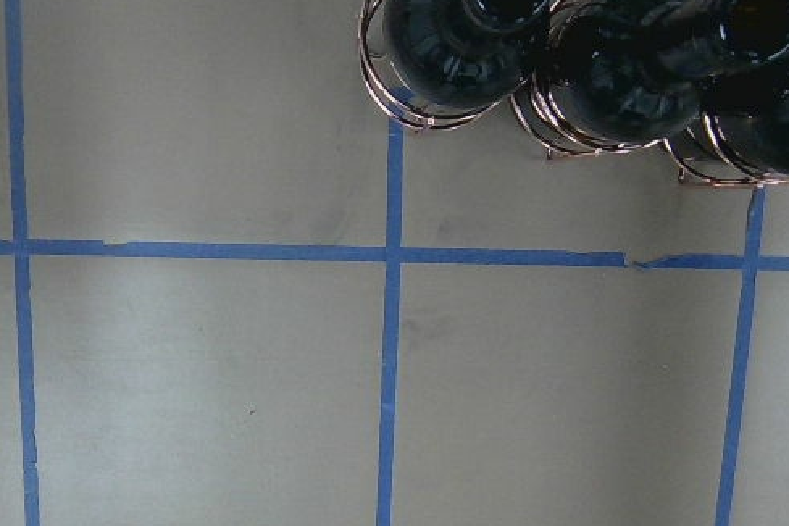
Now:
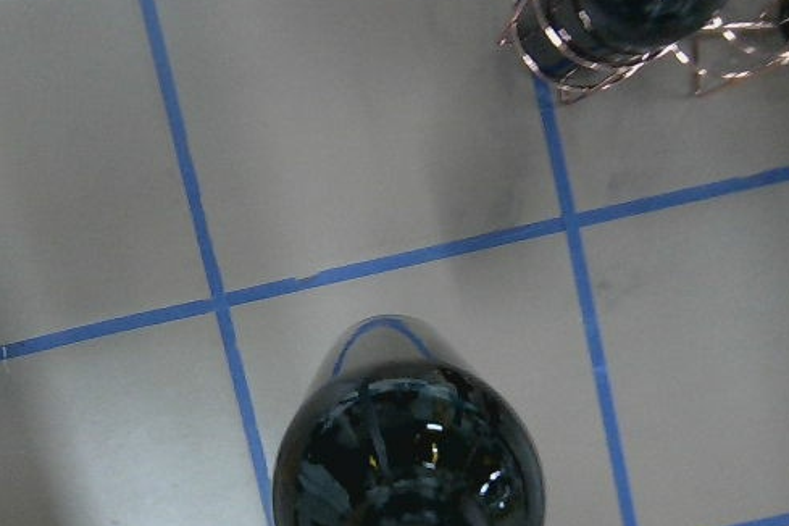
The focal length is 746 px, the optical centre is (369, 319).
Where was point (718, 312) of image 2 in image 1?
[518, 378]
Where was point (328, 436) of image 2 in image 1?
moved
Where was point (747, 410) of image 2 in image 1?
[523, 480]
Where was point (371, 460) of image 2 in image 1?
out of view
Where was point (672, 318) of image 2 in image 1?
[471, 373]
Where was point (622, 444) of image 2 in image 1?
[394, 483]
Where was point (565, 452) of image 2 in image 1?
[337, 478]
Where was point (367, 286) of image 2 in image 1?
[174, 267]
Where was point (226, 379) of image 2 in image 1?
[11, 326]
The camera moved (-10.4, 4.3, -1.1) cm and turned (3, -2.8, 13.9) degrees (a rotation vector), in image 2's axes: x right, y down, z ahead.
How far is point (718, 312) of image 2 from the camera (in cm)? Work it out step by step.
Match in image 1: (518, 378)
Lens distortion: small
With the camera's turn undone = (518, 378) rotated by (-3, 2.8, -13.9) degrees = (571, 375)
Parallax in x = 571 - 718 = -147 px
Pixels from centre = 571 - 369 = 202 px
Depth = (focal length × move right - pixels from centre × move ahead) / parallax = (746 × (-10.4) - 202 × (-1.1)) / (-147) = (-7758.4 - (-222.2)) / (-147) = -7536.2 / (-147) = 51.3 cm
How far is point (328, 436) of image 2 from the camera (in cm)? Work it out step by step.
Match in image 1: it moved, so can't triangulate
Depth ≈ 18.2 cm
